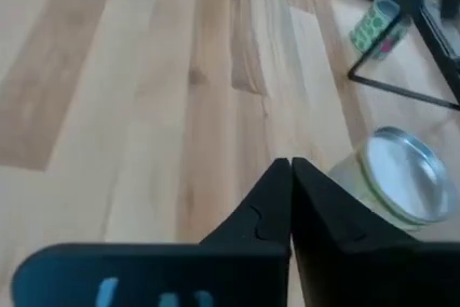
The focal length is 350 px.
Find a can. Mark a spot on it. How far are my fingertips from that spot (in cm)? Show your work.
Where the fingertips would meet: pixel (289, 174), depth ≈ 10.9 cm
Can: pixel (393, 173), depth ≈ 21.3 cm
Forward = object depth - fingertip depth = 21.3 - 10.9 = 10.4 cm
Right of the fingertips ≈ 7.4 cm
Down from the fingertips ≈ 1.7 cm
Straight-line distance = √(forward² + right² + down²) = √(10.4² + 7.4² + 1.7²) = 12.9 cm
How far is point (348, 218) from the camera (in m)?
0.067
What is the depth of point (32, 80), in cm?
26.0
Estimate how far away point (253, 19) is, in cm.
42.9
